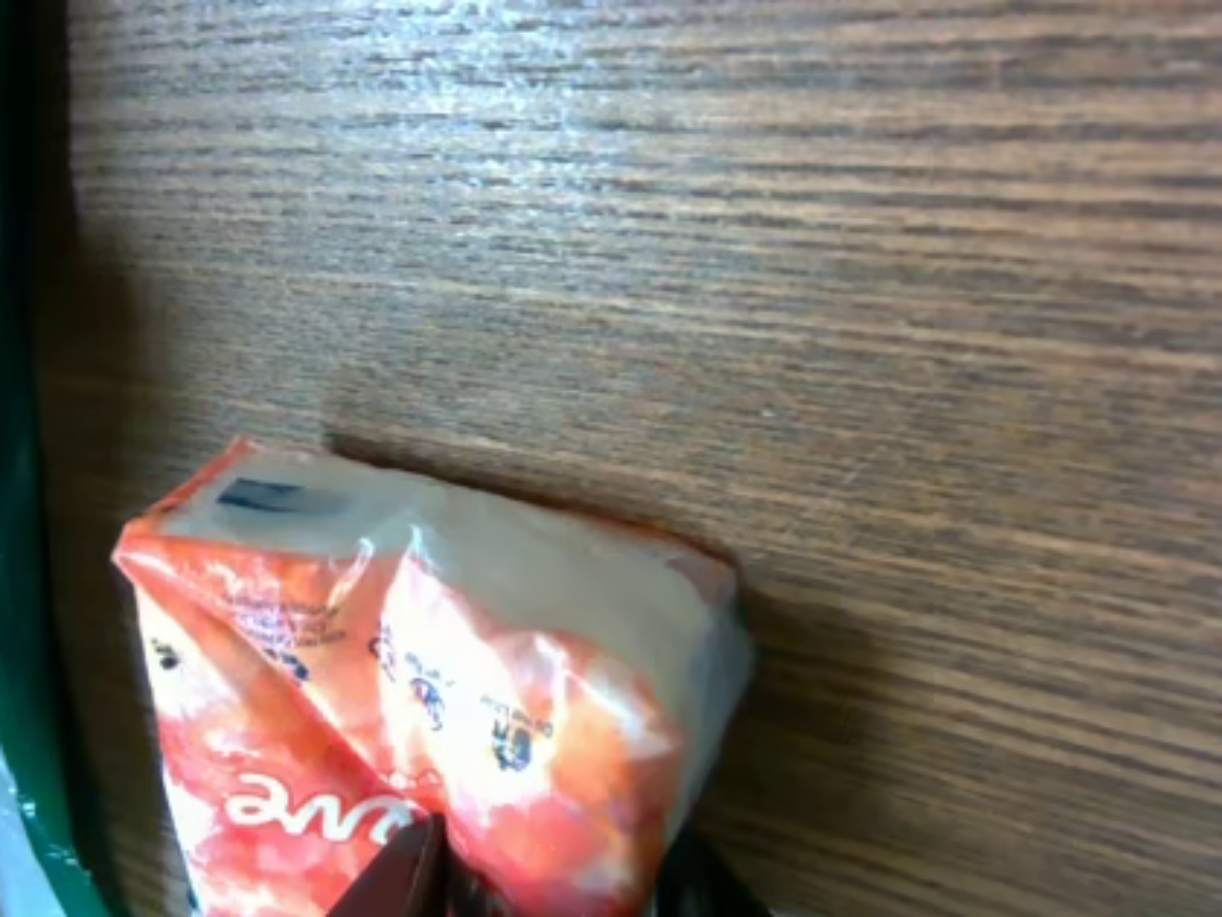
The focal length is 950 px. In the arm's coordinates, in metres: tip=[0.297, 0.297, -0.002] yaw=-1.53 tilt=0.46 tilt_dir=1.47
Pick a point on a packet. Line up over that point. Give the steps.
Packet: pixel (434, 650)
Where the gripper would land: (550, 868)
Offset right in the image ≈ -0.008 m
Offset up in the image ≈ 0.026 m
Image right, in the arm's axes = (cos(yaw), sin(yaw)) = (cos(-1.53), sin(-1.53)) = (0.041, -0.999)
Image up, in the arm's axes = (-sin(yaw), cos(yaw)) = (0.999, 0.041)
Move = offset right · image right + offset up · image up = -0.008 · (0.041, -0.999) + 0.026 · (0.999, 0.041) = (0.026, 0.009) m
Goal = tip + move = (0.297, 0.297) + (0.026, 0.009) = (0.323, 0.306) m
Length of the move = √(0.026² + 0.009²) = 0.028 m
Lined up already (within 0.02 m)? 0.028 ≥ 0.02, so no
